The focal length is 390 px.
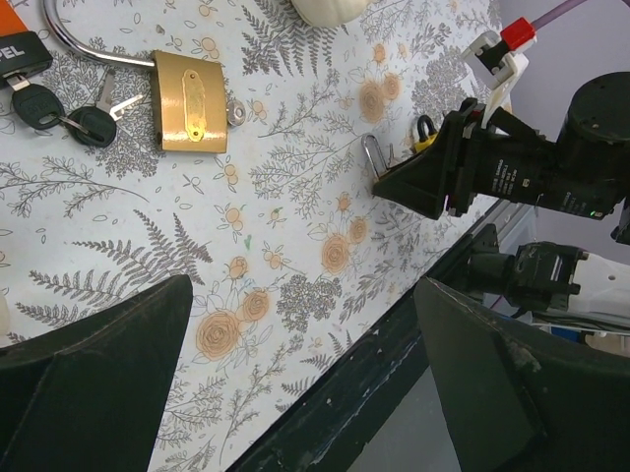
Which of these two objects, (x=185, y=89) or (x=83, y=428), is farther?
(x=185, y=89)

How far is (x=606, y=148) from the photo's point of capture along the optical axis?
0.834 ft

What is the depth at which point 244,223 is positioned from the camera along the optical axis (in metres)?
0.326

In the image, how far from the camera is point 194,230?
0.972 ft

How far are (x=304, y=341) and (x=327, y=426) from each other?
11.0cm

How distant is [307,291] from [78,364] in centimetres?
30.7

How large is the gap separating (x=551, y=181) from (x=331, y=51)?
0.232 m

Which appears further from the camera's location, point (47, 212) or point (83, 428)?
point (47, 212)

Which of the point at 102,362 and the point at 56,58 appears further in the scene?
the point at 56,58

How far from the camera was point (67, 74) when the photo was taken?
0.233m

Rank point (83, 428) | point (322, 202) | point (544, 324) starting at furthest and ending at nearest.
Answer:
point (544, 324)
point (322, 202)
point (83, 428)

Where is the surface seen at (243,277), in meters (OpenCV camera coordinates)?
(-0.054, 0.032, 0.329)

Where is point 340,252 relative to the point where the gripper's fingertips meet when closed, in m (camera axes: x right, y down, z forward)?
(0.036, -0.005, 0.257)

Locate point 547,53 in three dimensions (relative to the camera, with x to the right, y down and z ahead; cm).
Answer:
(39.8, -30.8, 63.1)

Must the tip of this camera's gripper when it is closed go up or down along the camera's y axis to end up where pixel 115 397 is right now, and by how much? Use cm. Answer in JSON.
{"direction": "down", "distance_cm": 2.0}

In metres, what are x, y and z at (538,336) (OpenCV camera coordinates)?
(0.053, 0.022, 0.088)

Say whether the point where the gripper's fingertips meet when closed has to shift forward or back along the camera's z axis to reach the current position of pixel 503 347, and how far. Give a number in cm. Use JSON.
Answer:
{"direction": "back", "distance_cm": 6.4}

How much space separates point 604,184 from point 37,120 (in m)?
0.387

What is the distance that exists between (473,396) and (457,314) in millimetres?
22

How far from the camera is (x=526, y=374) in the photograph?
7.7 cm

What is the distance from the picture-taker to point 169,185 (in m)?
0.281

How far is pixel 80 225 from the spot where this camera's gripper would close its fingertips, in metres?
0.174

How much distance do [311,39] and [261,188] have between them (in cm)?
15.1

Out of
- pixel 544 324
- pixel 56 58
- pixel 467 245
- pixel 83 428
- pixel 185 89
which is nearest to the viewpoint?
pixel 83 428

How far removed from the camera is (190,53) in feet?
0.930

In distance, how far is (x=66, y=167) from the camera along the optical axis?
237 millimetres

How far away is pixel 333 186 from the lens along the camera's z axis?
15.44 inches
